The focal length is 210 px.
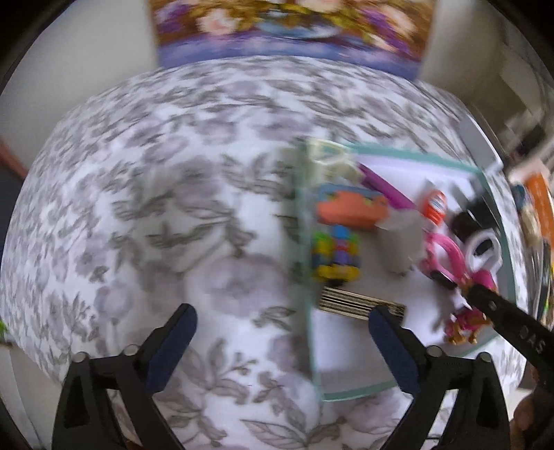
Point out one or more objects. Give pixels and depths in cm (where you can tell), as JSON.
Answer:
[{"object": "gold patterned bar", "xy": [357, 305], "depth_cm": 16.0}, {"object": "pink helmet", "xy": [466, 322]}]

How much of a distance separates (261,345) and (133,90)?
552mm

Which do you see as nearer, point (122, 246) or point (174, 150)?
point (122, 246)

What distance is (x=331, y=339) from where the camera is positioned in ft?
0.548

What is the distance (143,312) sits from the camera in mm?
171

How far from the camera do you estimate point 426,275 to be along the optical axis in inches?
7.14

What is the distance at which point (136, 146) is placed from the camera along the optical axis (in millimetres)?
236

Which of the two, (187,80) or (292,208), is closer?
(292,208)

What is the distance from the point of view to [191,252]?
19.1 cm

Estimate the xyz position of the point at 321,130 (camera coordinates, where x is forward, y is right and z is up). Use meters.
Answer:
(0.237, 0.052, 0.142)

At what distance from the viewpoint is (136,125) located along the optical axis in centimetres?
23.6

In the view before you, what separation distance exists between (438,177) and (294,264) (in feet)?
0.757

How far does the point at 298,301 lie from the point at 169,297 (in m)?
0.120

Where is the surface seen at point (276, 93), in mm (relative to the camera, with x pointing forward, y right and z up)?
(261, -7, 223)

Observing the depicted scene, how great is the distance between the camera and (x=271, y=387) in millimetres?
155

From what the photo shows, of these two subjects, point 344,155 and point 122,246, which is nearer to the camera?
point 344,155

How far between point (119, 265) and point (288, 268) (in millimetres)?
184

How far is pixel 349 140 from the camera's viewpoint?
23.5 cm
